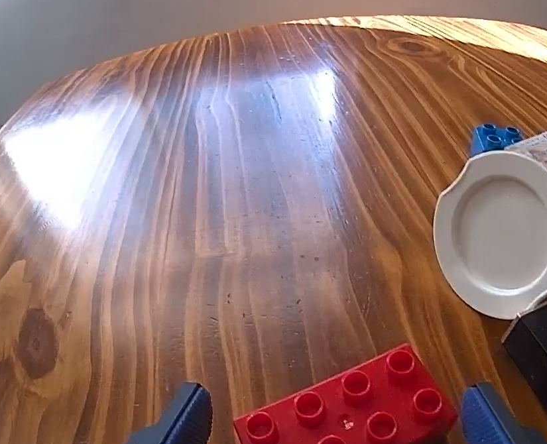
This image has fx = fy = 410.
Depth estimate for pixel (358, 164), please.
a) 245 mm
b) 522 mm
a
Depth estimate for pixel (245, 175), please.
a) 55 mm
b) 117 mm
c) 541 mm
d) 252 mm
d
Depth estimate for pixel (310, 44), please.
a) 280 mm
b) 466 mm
b
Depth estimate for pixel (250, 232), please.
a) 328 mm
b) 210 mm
b
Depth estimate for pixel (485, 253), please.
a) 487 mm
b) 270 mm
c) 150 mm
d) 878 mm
c
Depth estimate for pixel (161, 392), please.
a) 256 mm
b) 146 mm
b
